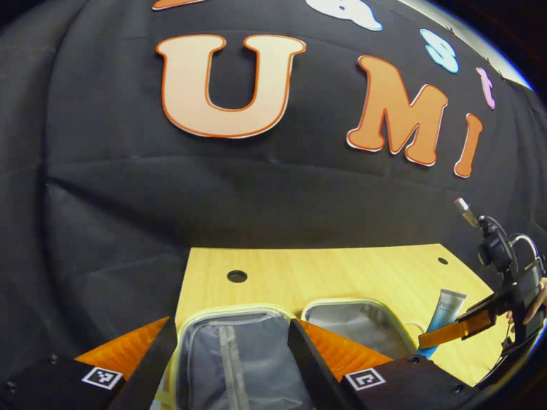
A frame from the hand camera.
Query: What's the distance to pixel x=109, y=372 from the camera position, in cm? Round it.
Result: 5
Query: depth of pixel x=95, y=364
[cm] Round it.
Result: 5
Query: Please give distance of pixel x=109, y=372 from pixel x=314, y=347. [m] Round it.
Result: 0.10
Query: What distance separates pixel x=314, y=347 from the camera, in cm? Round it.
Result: 10
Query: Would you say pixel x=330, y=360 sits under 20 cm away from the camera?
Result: Yes
